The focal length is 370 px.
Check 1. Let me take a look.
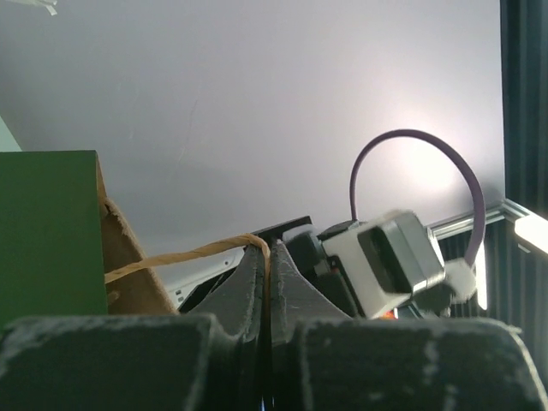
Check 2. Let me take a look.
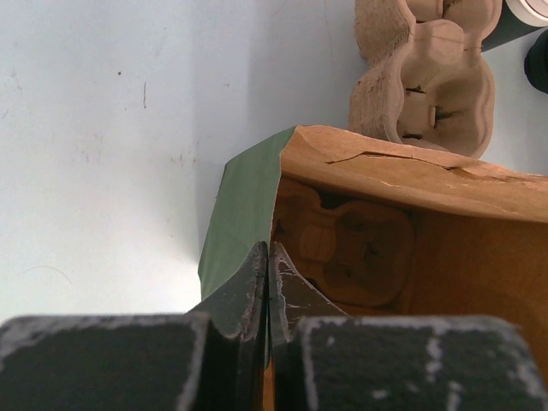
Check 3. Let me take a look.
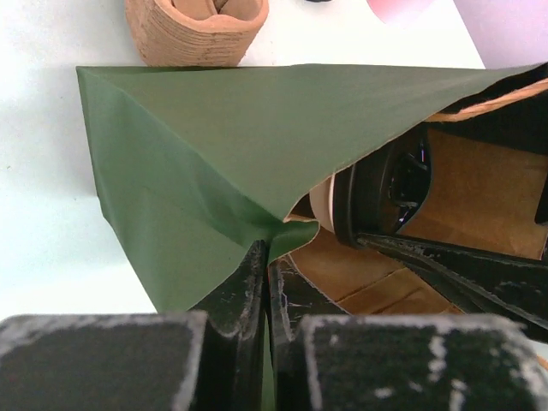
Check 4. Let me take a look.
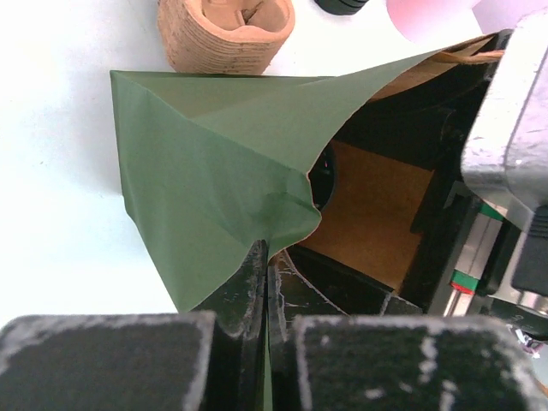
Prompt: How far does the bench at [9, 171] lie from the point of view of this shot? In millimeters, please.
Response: Around 304 millimeters.

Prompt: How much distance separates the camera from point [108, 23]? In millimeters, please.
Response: Estimated at 377 millimeters.

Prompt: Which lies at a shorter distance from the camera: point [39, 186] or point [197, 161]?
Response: It's point [197, 161].

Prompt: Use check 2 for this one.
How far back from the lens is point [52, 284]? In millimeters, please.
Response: I'd estimate 351 millimeters.

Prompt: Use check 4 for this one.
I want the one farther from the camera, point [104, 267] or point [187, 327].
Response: That would be point [104, 267].

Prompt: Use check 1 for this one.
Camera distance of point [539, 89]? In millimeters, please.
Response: Its depth is about 2142 millimeters.

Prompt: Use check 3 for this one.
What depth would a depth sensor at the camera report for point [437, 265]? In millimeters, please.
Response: I'd estimate 155 millimeters.

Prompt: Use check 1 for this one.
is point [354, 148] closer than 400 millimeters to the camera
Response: no

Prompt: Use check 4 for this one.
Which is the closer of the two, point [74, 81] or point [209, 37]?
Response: Point [209, 37] sits closer.

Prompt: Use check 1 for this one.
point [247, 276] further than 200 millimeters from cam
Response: no

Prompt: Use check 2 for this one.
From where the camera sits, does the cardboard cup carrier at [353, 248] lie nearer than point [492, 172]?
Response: no

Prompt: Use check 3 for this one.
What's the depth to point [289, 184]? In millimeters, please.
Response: I'd estimate 116 millimeters.

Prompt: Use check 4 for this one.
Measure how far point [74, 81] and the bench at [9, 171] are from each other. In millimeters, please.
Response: ~104 millimeters

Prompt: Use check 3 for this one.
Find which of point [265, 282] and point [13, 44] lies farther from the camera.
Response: Point [13, 44] sits farther back.

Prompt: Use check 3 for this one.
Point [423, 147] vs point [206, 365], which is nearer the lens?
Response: Point [206, 365] is nearer.

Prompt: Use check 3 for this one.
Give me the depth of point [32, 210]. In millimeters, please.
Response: Looks like 299 millimeters.

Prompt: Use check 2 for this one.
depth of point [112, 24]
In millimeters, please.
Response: Depth: 360 millimeters.

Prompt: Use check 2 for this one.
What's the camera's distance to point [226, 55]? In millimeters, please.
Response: I'd estimate 385 millimeters.

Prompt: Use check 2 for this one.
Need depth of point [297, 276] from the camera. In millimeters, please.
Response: 103 millimeters from the camera.

